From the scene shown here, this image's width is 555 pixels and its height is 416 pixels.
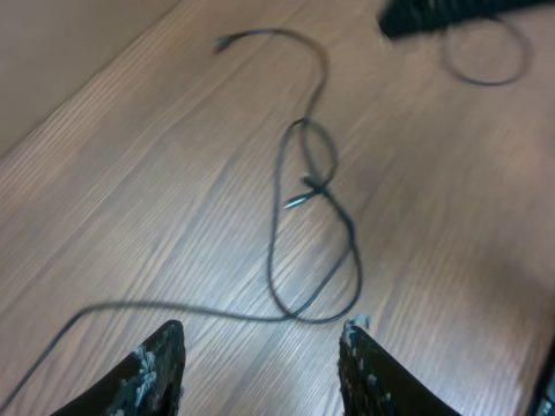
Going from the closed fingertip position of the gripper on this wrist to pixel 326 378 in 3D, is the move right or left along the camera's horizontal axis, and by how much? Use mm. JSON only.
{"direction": "right", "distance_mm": 62}

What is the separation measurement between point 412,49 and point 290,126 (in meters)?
0.266

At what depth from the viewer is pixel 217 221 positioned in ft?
1.668

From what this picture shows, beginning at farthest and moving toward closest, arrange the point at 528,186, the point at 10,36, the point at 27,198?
the point at 528,186
the point at 27,198
the point at 10,36

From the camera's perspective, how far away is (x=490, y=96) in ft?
2.027

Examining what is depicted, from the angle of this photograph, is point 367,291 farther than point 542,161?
No

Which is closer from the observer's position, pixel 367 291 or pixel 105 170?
pixel 367 291

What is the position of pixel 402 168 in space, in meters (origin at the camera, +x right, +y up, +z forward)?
(0.184, 0.059, 0.558)

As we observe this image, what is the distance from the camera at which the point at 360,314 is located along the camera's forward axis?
47.8cm

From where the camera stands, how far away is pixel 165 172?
528mm

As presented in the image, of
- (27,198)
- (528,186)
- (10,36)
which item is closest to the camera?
(10,36)

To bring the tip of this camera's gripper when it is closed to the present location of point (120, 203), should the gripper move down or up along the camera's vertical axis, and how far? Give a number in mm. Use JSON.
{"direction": "up", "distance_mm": 39}

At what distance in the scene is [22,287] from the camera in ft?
1.506

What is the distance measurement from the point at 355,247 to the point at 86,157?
399 mm

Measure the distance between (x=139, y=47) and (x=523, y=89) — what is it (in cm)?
63.6

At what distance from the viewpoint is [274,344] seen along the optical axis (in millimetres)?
458

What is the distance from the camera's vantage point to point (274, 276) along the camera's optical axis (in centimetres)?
48.7

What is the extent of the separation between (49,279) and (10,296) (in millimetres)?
48

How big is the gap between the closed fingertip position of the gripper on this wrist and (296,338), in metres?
0.389

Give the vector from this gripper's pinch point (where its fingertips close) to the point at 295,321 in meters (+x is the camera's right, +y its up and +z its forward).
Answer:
(0.025, -0.108, 0.374)

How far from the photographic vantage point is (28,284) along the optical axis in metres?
0.461

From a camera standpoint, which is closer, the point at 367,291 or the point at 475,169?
the point at 367,291

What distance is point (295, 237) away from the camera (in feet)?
1.667

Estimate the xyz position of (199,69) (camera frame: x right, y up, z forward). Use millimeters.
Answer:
(-125, 220, 595)

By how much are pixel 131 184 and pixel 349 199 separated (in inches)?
12.08

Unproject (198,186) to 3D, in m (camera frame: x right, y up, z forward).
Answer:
(-0.111, 0.030, 0.524)

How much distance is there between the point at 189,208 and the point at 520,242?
0.464m
